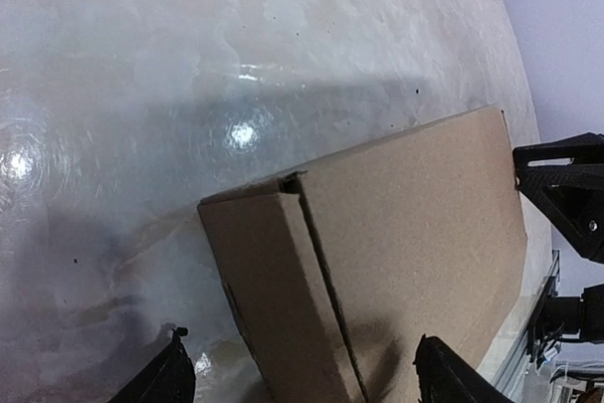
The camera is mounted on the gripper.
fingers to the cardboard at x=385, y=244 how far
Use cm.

4.1 centimetres

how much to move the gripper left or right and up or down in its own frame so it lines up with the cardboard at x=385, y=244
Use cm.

2.4 centimetres to the right / 2.8 centimetres up

